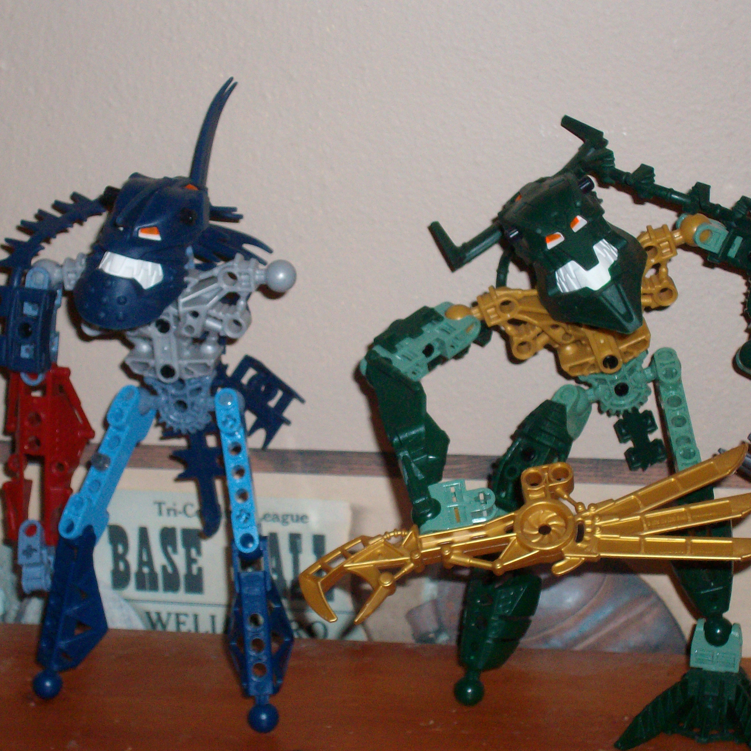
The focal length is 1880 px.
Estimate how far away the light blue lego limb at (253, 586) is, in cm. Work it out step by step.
Edges: (216, 417), (277, 713)
True size ≈ 9.9 cm
Apparent size = √((277 - 216)² + (713 - 417)²) = 302 px
Depth = focal length × true size / apparent size = 1880 × 9.9 / 302 = 61.6 cm
